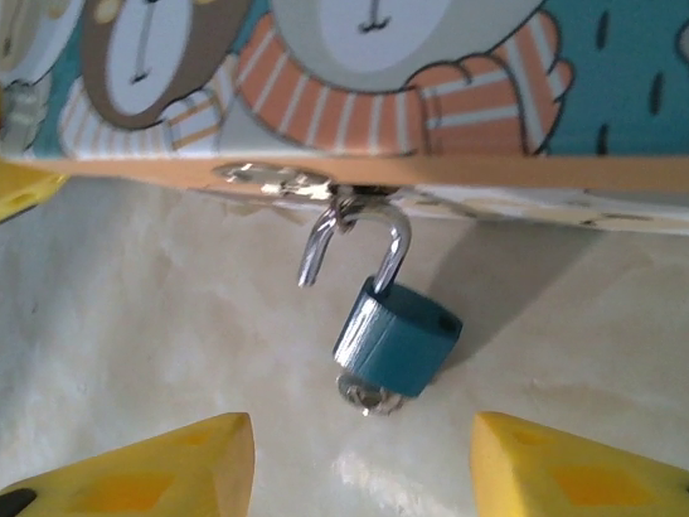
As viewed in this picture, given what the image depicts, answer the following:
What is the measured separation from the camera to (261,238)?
166 millimetres

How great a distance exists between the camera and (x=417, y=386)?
112 mm

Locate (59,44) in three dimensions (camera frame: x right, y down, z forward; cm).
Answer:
(-5.8, -4.3, 10.1)

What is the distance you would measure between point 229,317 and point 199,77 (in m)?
0.107

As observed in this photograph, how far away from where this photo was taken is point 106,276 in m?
0.214

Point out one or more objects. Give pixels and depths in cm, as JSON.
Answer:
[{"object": "blue padlock", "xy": [397, 337], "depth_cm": 10.5}, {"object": "key", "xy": [370, 397], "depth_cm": 12.7}, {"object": "box", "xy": [460, 18], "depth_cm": 5.3}]

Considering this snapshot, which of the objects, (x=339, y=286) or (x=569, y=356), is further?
(x=339, y=286)

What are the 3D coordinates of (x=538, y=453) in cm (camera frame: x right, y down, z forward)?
(2.9, 2.9, 7.3)

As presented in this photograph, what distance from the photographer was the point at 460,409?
0.403ft

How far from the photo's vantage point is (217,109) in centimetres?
7.3

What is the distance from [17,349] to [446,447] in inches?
9.06

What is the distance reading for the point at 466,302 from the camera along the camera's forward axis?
0.408ft

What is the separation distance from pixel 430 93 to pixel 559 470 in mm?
55

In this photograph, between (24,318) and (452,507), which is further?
(24,318)

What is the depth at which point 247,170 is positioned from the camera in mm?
76

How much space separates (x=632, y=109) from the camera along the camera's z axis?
0.143 feet

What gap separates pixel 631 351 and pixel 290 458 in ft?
0.327
